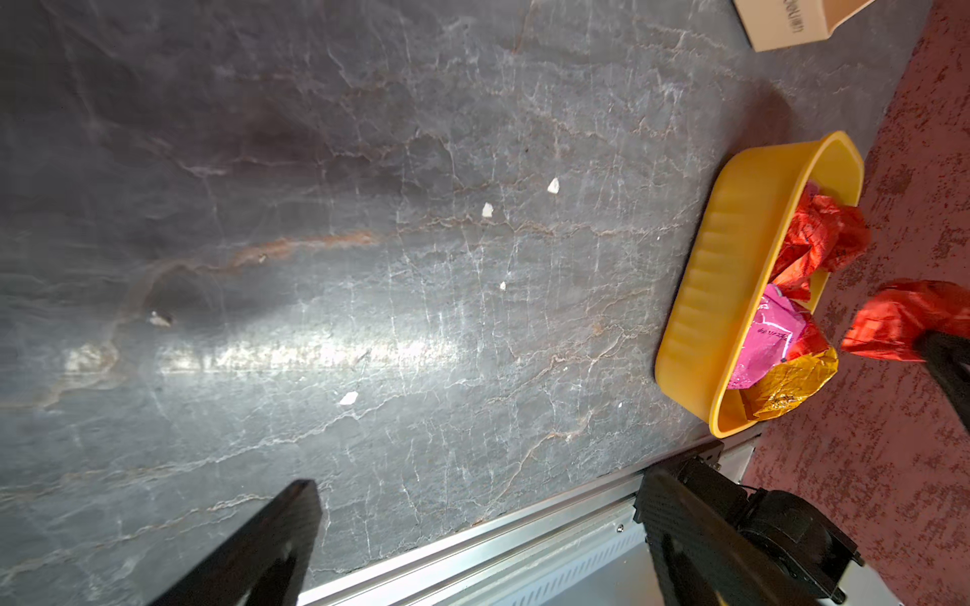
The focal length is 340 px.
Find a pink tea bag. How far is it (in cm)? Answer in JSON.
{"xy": [776, 329], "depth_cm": 26.4}
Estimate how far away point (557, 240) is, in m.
0.217
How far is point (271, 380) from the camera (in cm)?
14.8
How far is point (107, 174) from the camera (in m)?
0.105
